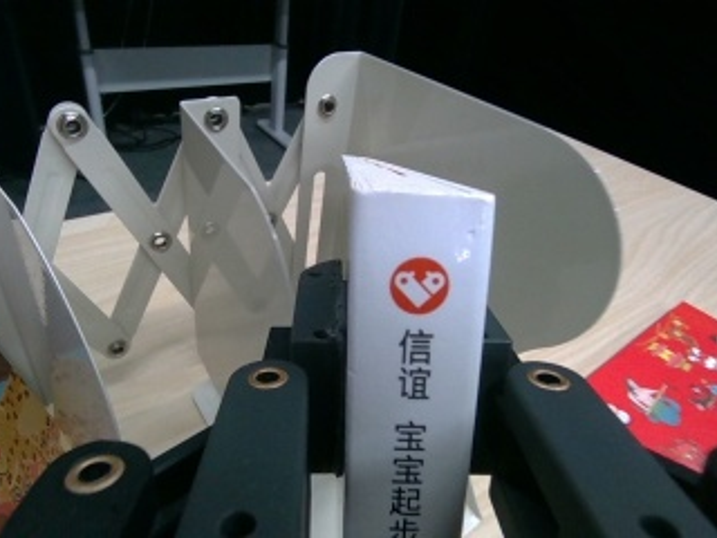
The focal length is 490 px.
Using depth, how far is point 451,211 from the white book located at 415,370?
Answer:
23 millimeters
Are the camera and the white book located at 415,370 separated by more than 100 millimeters? Reply YES or NO.
Answer:
NO
From the camera, how far is point 153,63?
Answer:
1720 millimeters
Point 518,478 — depth?
Answer:
71 millimeters
